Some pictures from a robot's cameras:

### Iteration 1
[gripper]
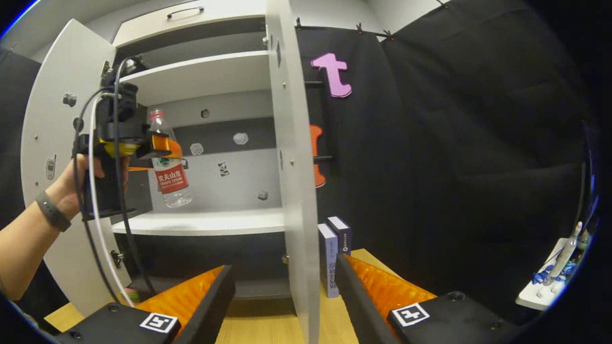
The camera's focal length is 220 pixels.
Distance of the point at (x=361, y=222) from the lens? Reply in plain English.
Approximately 39.9 inches.

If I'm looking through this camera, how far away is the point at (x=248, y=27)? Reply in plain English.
It's 19.3 inches away.

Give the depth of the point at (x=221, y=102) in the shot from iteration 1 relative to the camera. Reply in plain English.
Estimated at 29.4 inches.

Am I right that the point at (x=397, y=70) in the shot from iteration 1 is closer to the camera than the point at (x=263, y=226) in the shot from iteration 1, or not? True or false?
False.


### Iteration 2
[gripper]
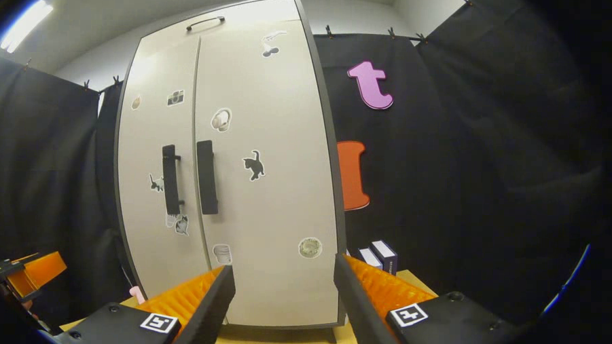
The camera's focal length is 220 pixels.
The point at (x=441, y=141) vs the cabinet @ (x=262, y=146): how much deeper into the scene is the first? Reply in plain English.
by 18.9 inches

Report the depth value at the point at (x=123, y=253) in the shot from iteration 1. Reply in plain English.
The camera is 17.4 inches from the point at (x=123, y=253) in the shot from iteration 1.

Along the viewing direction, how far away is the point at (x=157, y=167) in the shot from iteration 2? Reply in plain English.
15.4 inches, roughly.

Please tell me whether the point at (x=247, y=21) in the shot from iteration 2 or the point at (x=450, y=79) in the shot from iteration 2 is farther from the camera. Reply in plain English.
I'd go with the point at (x=450, y=79) in the shot from iteration 2.

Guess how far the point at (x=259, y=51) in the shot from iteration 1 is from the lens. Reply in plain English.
That's 17.6 inches.

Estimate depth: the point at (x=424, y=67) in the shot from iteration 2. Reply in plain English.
That's 36.7 inches.

